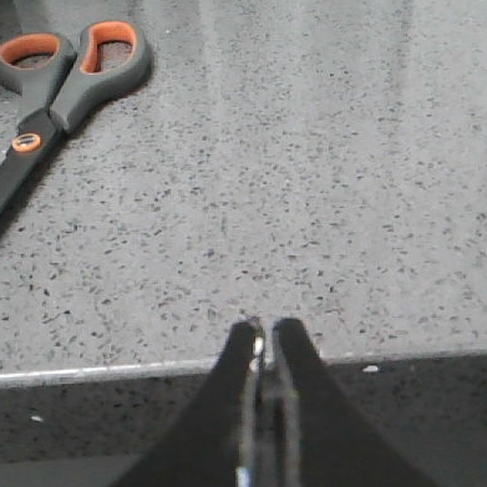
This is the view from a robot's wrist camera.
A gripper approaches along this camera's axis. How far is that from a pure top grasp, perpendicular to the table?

48 degrees.

